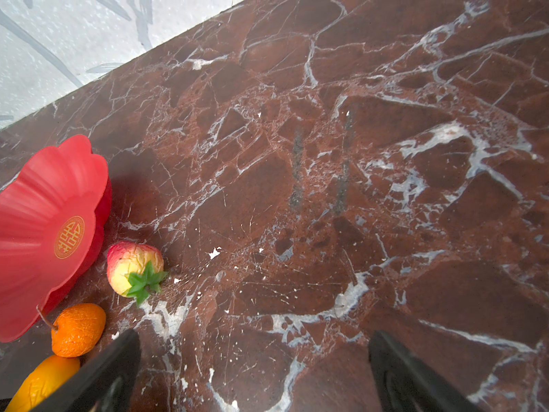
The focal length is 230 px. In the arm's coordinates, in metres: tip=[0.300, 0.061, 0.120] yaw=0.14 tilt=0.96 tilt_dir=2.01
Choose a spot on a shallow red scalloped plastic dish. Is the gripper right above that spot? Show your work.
Shallow red scalloped plastic dish: at (21, 220)
Spot straight below the gripper: (304, 329)
Error right in the image: about -0.414 m
Error up in the image: about 0.141 m
Image right, in the arm's axes = (cos(yaw), sin(yaw)) = (cos(0.14), sin(0.14)) = (0.990, 0.140)
Image up, in the arm's axes = (-sin(yaw), cos(yaw)) = (-0.140, 0.990)
Move = error right * image right + error up * image up = -0.414 * (0.990, 0.140) + 0.141 * (-0.140, 0.990) = (-0.430, 0.082) m
Target = tip + move = (0.300, 0.061) + (-0.430, 0.082) = (-0.130, 0.143) m
Length of the move = sqrt((-0.430)^2 + 0.082^2) = 0.438 m
Lined up (within 0.02 m)? 0.438 >= 0.02, so no
